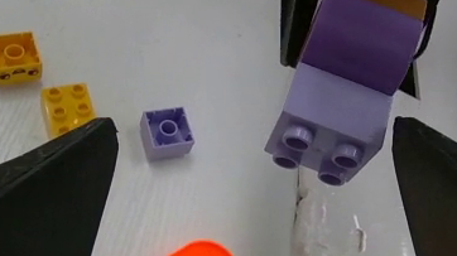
Q1. To list the small purple brick near (167, 135) ahead of the small yellow brick near (68, 110) when naming things across the image from one edge to the other, which edge, left or right, do you begin at?
A1. right

Q2. If motion from the small purple brick near (167, 135)'s position to the small yellow brick near (68, 110)'s position continued one more equal step, would it end up to the left or right of the small yellow brick near (68, 110)?
A2. left

